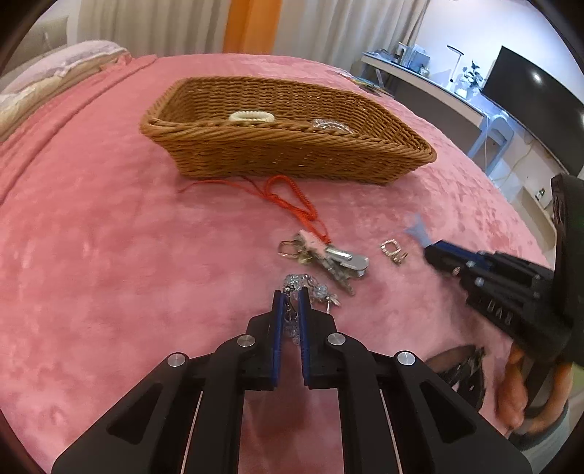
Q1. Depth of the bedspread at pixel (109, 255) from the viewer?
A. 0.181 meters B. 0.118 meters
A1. B

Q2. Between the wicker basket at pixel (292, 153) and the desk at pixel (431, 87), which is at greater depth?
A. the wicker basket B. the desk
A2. B

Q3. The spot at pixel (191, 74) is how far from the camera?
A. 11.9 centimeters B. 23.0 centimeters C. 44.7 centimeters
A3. C

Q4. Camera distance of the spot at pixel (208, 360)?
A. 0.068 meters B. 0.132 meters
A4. A

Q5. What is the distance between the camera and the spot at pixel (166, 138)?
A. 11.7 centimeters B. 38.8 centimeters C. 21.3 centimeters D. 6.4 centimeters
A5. A

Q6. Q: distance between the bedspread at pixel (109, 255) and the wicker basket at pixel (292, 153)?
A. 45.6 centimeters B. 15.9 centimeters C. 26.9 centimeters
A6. B

